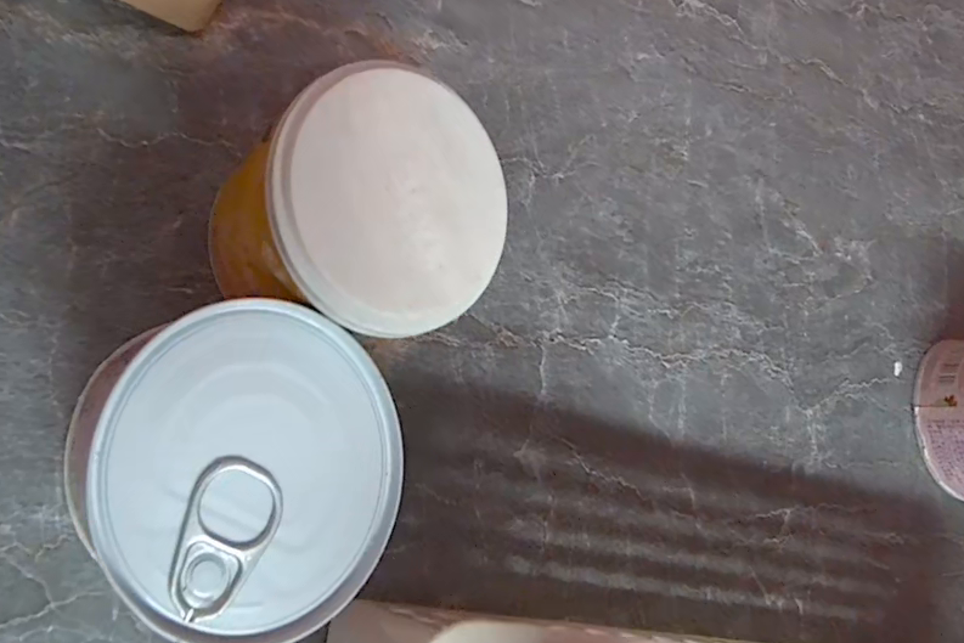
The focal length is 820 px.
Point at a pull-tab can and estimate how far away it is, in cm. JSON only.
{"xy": [237, 443], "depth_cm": 19.3}
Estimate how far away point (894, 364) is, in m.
0.402
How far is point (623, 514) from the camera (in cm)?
31.3
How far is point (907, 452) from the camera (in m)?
0.396
